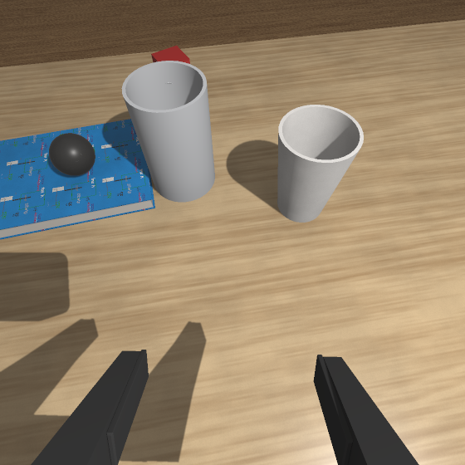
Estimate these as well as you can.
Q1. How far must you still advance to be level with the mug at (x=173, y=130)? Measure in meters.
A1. About 0.168 m along the axis.

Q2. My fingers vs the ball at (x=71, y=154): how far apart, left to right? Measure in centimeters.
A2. Looks like 15.9 cm left.

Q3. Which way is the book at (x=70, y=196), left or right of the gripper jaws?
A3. The book at (x=70, y=196)? left.

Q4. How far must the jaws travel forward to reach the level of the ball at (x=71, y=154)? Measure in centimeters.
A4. About 21.1 cm along the axis.

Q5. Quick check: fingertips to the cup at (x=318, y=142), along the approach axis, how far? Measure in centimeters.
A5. About 20.6 cm along the axis.

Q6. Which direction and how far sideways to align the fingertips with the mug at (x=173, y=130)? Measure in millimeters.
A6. From here, 51 mm left.

